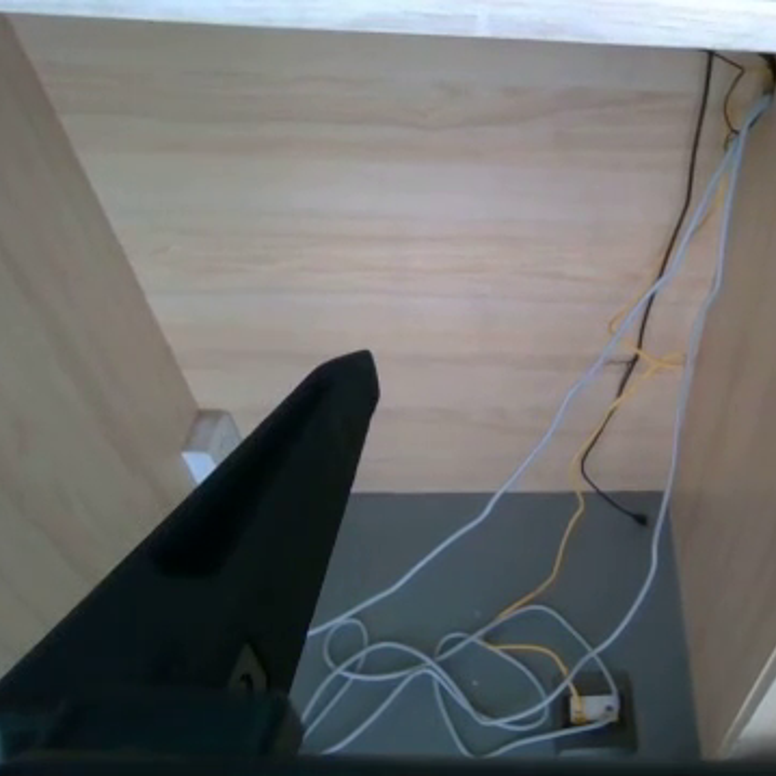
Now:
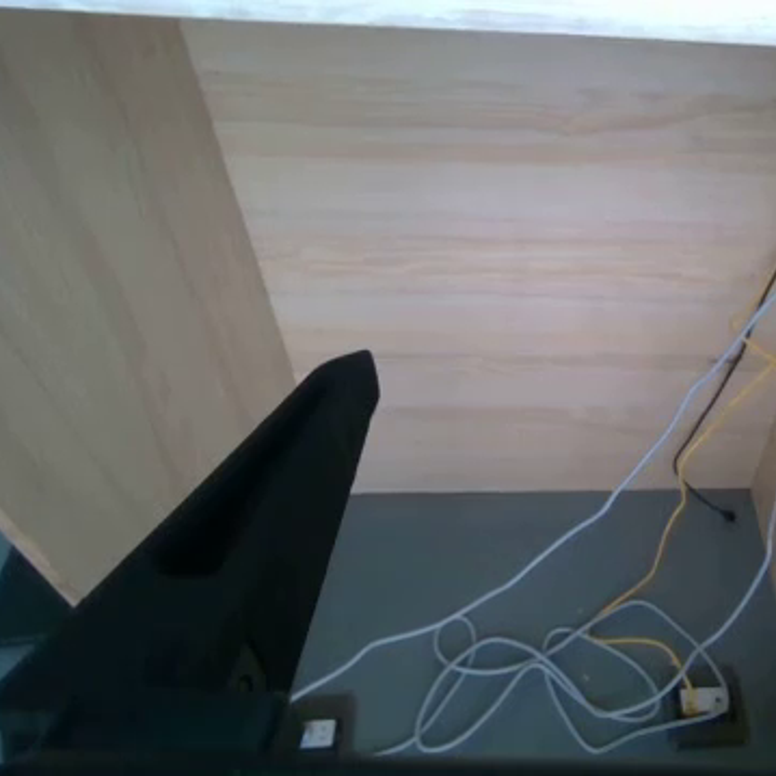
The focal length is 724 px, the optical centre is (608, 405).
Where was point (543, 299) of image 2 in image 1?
[425, 298]
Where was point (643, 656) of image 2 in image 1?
[534, 662]
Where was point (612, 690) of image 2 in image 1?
[501, 697]
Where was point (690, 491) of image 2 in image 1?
[596, 494]
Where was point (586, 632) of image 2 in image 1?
[481, 637]
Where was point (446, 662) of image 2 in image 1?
[333, 666]
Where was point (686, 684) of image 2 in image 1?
[572, 691]
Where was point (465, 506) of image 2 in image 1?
[372, 507]
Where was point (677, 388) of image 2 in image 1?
[576, 389]
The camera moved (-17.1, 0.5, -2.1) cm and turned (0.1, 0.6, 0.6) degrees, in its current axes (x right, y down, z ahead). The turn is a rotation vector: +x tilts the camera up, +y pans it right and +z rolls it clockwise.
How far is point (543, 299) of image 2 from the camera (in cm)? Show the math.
Match in image 1: (425, 298)
Lens distortion: small
Without the rotation = (425, 298) rotated by (-0.1, -0.6, -0.6) degrees = (416, 301)
Parallax in x = 416 − 543 = -127 px
Pixels from centre = 416 − 608 = -192 px
Depth = (focal length × move right − pixels from centre × move ahead) ÷ parallax = (724 × (-17.1) − (-192) × (-2.1)) ÷ (-127) = (-12380.4 − 403.2) ÷ (-127) = -12783.6 ÷ (-127) = 100.7 cm
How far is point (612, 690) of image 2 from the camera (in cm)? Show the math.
Match in image 1: (501, 697)
Lens distortion: small
Without the rotation = (501, 697) rotated by (-0.1, -0.6, -0.6) degrees = (496, 700)
Parallax in x = 496 − 612 = -116 px
Pixels from centre = 496 − 608 = -112 px
Depth = (focal length × move right − pixels from centre × move ahead) ÷ parallax = (724 × (-17.1) − (-112) × (-2.1)) ÷ (-116) = (-12380.4 − 235.2) ÷ (-116) = -12615.6 ÷ (-116) = 108.8 cm
